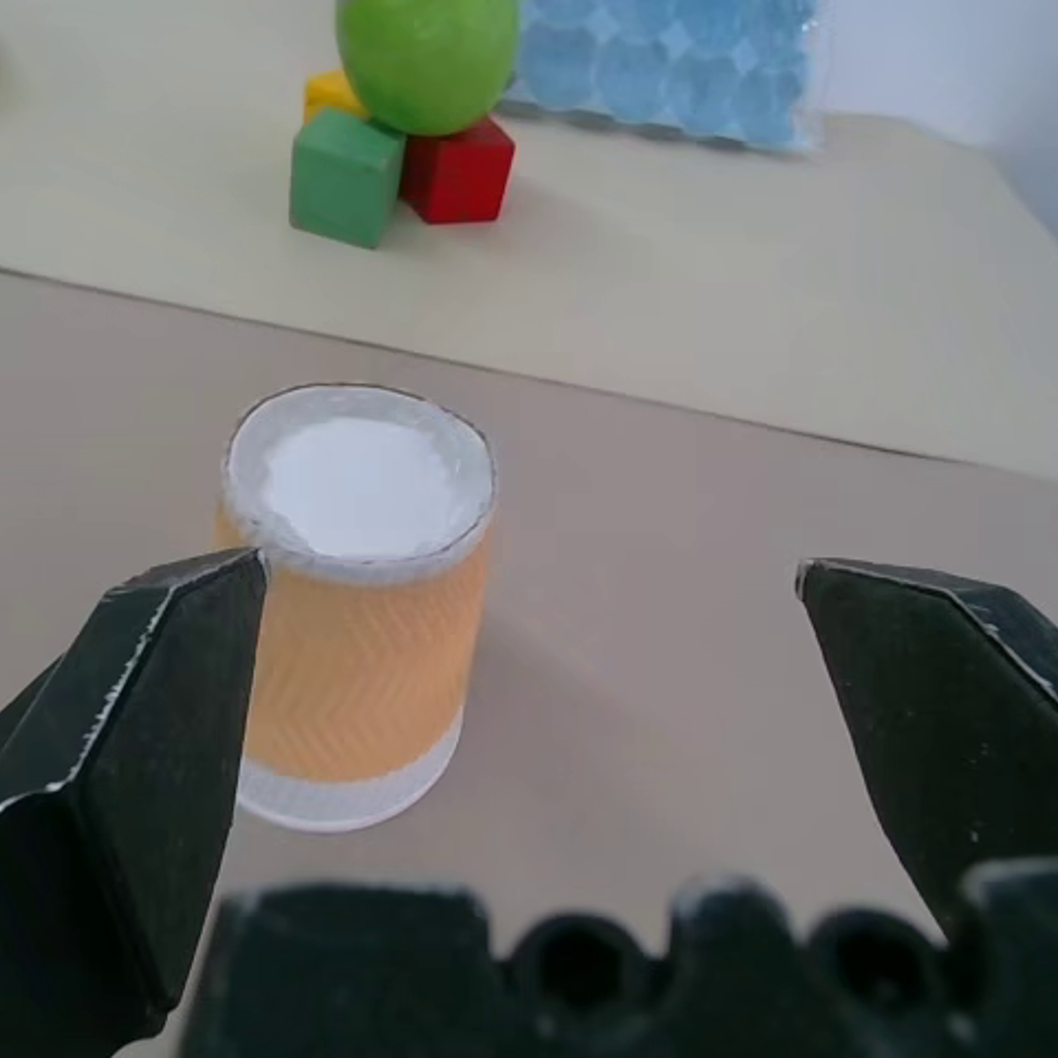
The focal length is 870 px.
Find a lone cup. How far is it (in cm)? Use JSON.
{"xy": [358, 607], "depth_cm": 16.8}
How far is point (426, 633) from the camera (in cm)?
18.1
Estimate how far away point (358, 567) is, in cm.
16.4
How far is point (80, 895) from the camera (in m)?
0.06
